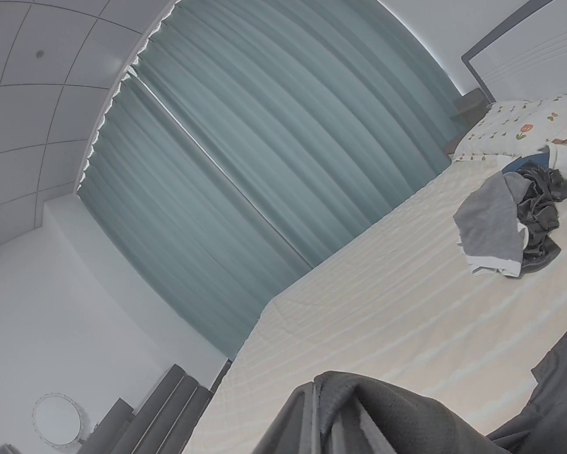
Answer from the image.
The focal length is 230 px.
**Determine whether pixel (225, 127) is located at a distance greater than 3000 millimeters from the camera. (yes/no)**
No.

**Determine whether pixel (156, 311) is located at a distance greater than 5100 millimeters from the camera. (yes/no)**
No.

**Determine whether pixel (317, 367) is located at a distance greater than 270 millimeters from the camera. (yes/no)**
Yes.

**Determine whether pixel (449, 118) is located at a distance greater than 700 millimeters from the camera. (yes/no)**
Yes.

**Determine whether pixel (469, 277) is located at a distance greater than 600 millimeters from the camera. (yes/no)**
No.

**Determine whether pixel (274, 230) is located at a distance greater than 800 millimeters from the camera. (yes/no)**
Yes.

